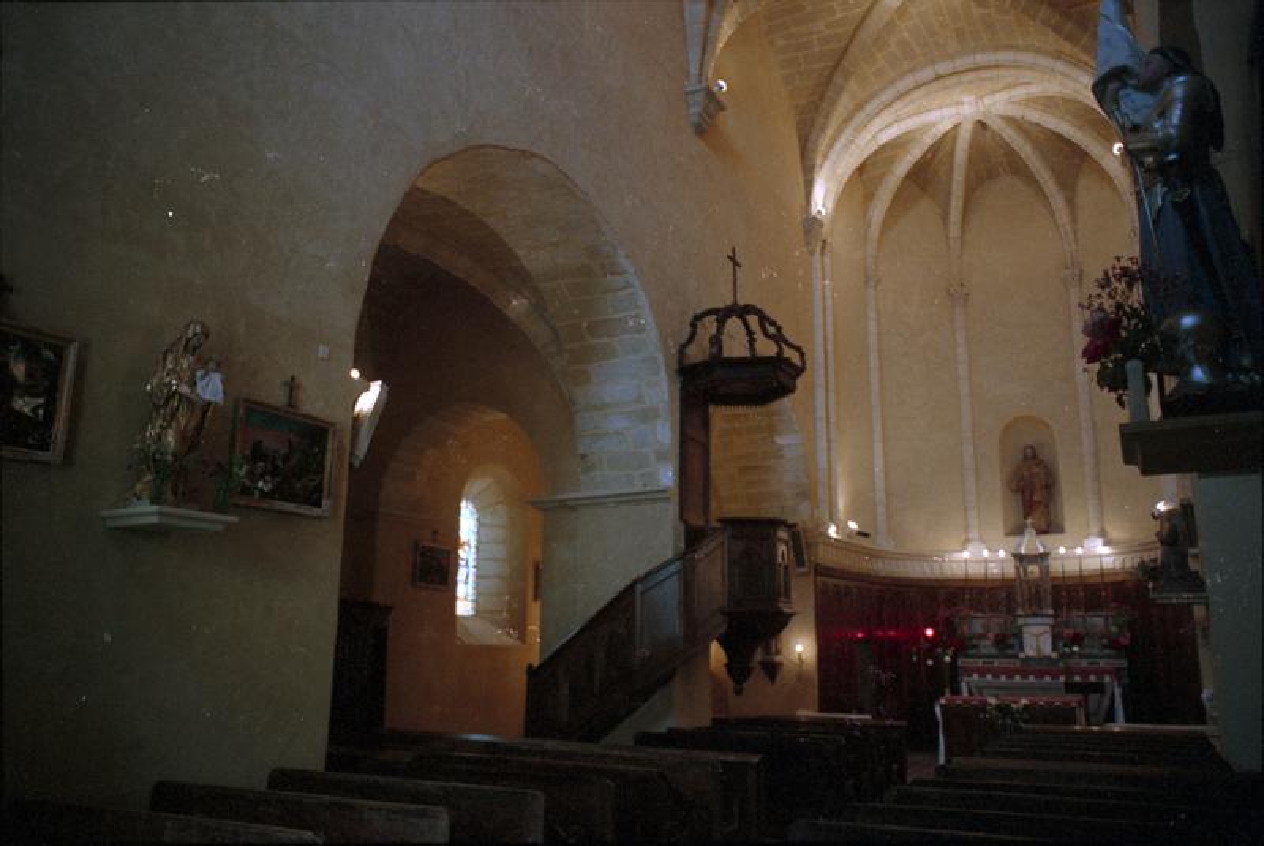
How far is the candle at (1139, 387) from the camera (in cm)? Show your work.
Endpoints: (1138, 359), (1137, 422)
Physical size ≈ 27.4 cm
Apparent size = √((1138 - 1137)² + (422 - 359)²) = 63 px
Focal length ≈ 1030 px
Distance from the camera = focal length · physical size / apparent size = 1030 · 27.4 / 63 = 448.0 cm
